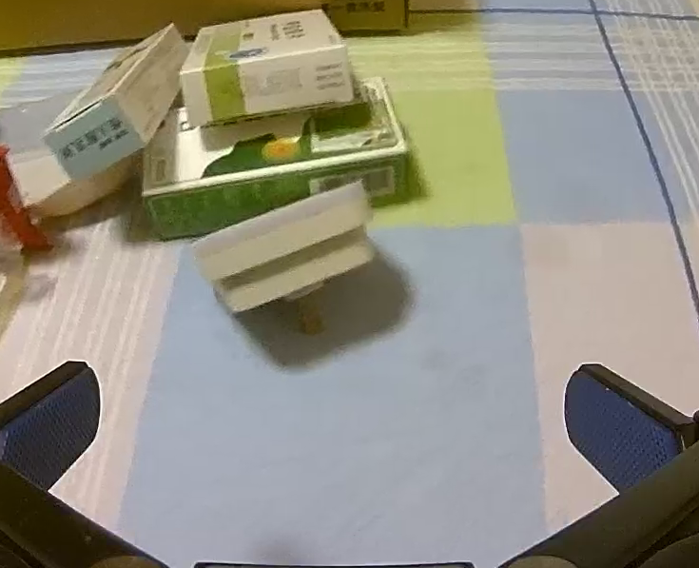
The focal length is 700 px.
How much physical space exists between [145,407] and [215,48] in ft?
0.535

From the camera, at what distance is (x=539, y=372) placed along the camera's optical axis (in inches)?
10.39

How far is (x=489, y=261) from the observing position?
0.974 feet

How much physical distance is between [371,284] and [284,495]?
0.095 meters

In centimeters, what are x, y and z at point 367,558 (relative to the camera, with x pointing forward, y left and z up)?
(22.5, -0.6, -9.1)

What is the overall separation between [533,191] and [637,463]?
0.230 metres

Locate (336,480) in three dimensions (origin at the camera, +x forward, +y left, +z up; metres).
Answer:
(0.243, 0.004, -0.069)

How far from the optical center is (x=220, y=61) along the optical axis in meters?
0.288

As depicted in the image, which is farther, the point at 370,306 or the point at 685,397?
the point at 370,306

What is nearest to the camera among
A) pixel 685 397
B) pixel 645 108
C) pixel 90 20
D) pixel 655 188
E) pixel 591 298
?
pixel 685 397

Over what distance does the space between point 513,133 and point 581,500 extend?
18.7cm

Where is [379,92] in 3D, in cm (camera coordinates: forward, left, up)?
(32.0, -1.4, 8.7)

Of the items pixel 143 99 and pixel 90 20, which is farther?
pixel 90 20

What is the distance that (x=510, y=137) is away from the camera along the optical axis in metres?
0.340

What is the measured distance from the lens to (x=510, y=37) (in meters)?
0.391

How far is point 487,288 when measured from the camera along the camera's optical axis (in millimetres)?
288

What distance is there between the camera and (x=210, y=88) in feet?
0.927

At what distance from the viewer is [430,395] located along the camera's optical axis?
26.1 centimetres

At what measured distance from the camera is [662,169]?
32.3 centimetres

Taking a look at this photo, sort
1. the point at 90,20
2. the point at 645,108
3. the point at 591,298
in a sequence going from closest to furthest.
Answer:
the point at 591,298
the point at 645,108
the point at 90,20

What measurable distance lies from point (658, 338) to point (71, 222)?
26.6 cm

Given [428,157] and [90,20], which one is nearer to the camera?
[428,157]

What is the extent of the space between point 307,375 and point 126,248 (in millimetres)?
106
